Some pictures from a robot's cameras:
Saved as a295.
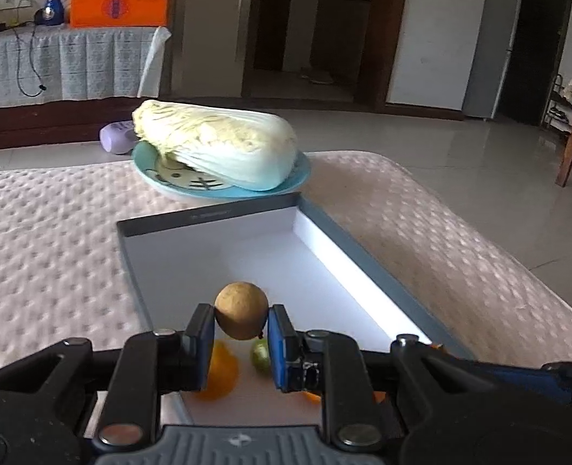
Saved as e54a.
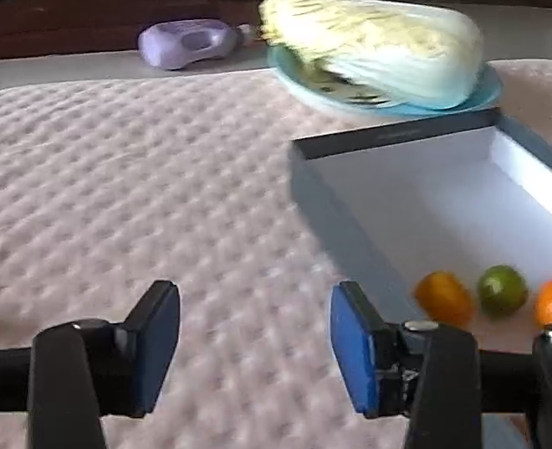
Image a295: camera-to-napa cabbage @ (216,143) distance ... 0.42 metres.
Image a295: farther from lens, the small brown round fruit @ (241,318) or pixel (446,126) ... Pixel (446,126).
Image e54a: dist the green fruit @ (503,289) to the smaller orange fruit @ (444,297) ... 0.04 metres.
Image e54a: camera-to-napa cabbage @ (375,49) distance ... 0.49 metres.
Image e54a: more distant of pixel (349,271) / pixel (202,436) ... Pixel (349,271).
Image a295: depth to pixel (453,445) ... 0.05 metres.
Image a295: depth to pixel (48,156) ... 1.43 metres.
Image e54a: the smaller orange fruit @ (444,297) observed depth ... 0.30 metres.
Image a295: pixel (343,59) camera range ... 3.01 metres.
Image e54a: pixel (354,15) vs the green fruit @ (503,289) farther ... Pixel (354,15).
